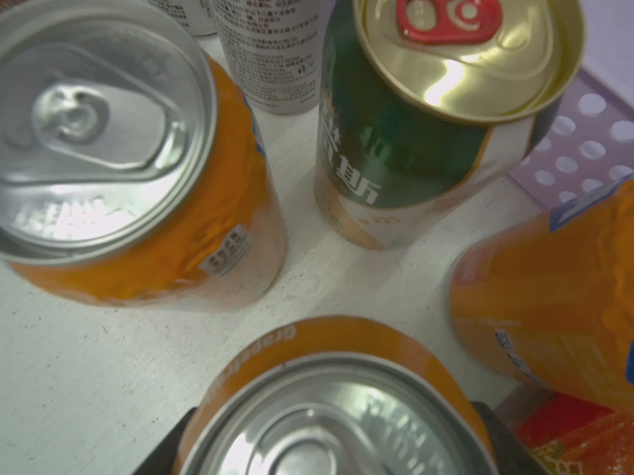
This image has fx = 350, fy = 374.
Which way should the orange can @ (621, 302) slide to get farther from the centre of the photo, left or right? Right
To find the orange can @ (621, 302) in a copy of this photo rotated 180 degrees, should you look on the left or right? Left
